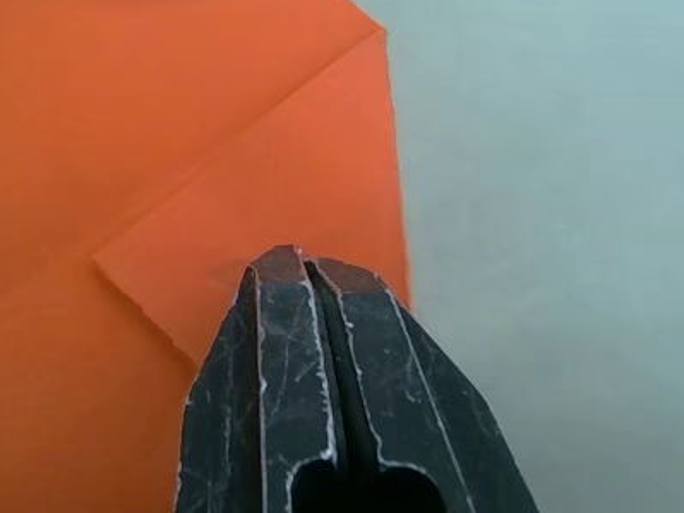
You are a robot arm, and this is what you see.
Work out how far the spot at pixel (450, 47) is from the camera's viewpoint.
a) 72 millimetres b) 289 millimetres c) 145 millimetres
c) 145 millimetres
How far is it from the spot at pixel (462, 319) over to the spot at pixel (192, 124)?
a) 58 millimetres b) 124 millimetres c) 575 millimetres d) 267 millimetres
a) 58 millimetres
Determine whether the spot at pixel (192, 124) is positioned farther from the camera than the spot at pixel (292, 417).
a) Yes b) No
a) Yes
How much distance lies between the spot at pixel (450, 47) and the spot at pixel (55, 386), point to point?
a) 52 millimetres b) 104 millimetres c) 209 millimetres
b) 104 millimetres
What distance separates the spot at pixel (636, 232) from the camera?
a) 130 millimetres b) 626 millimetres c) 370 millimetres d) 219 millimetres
a) 130 millimetres
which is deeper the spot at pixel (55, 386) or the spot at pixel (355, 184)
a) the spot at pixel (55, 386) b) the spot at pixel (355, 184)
b) the spot at pixel (355, 184)
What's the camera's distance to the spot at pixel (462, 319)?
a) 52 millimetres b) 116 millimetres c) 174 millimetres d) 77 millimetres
b) 116 millimetres
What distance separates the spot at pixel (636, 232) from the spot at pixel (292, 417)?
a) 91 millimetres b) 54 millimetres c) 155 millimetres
a) 91 millimetres
